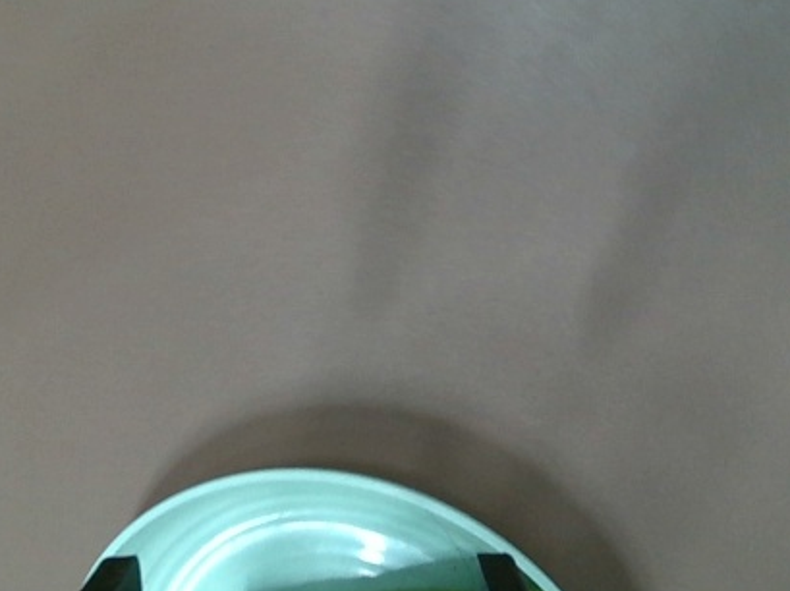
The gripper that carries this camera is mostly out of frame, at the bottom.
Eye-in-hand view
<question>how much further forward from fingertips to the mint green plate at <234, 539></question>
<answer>The approach depth from the fingertips to the mint green plate at <234, 539> is about 7.5 centimetres.</answer>
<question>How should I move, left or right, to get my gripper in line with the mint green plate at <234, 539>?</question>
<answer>Relative to my fingers, the mint green plate at <234, 539> is on my left.</answer>
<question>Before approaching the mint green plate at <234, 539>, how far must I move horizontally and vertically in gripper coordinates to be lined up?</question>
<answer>To line the gripper up with the mint green plate at <234, 539> in its own frame, it should move 2.8 centimetres left and 2.4 centimetres down.</answer>
